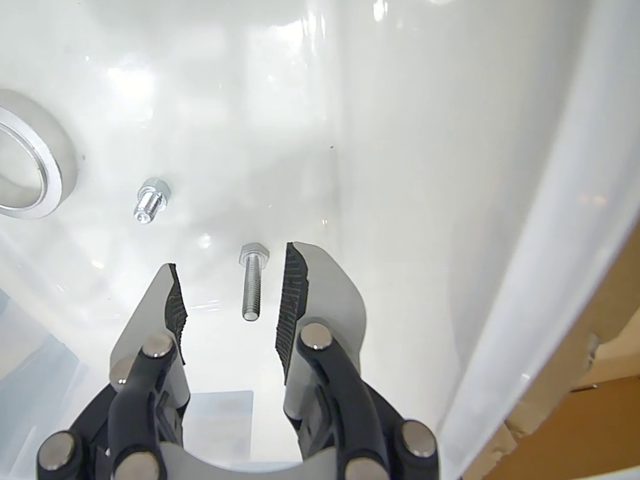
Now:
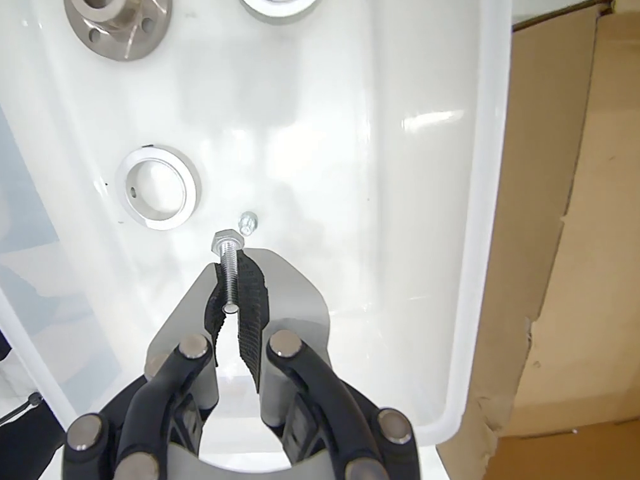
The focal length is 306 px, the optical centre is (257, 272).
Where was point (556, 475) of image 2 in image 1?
[572, 440]
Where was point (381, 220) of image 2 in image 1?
[370, 169]
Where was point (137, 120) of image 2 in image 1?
out of view
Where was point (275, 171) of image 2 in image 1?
[183, 105]
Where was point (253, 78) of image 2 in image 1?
out of view
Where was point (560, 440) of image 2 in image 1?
[579, 397]
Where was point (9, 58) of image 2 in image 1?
out of view
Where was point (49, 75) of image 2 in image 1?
out of view
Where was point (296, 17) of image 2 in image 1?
out of view
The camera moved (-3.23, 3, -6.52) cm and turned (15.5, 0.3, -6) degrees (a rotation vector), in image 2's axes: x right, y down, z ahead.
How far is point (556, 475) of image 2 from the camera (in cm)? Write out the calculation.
In image 1: (572, 440)
Lens distortion: too large to triangulate
Depth ≈ 22.5 cm
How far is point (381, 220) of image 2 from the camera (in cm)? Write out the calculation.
In image 1: (370, 169)
Lens distortion: small
Without the rotation = (370, 169) rotated by (-15.5, -0.3, 6) degrees = (368, 267)
Disparity in y = 267 - 220 = 47 px
Pixels from centre = 267 - 272 = -5 px
Depth = (focal length · move down - pixels from centre · move ahead) / disparity = (306 · 3 - (-5) · (-6.52)) / 47 = (918 - 32.6) / 47 = 885.4 / 47 = 18.8 cm
